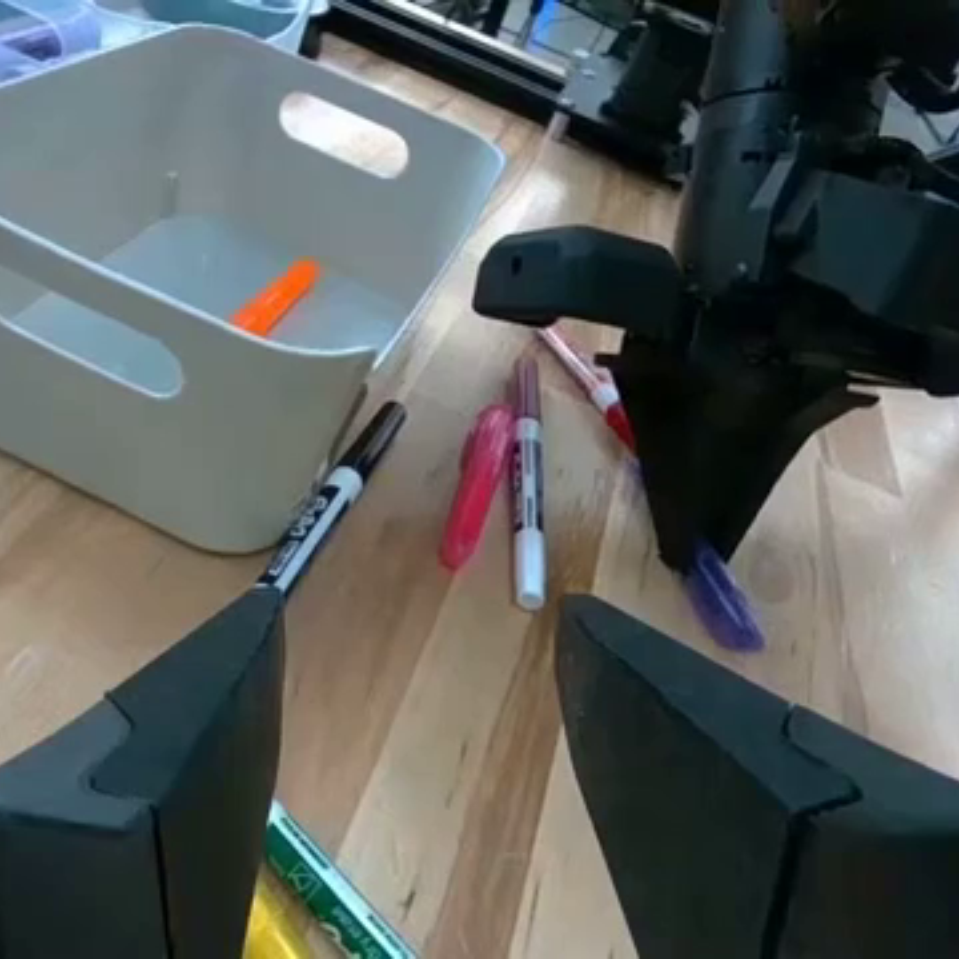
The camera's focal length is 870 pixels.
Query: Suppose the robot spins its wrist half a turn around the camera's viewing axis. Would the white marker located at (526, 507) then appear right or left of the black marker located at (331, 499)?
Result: left
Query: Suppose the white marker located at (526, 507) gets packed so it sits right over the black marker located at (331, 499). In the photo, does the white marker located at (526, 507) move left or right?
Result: left
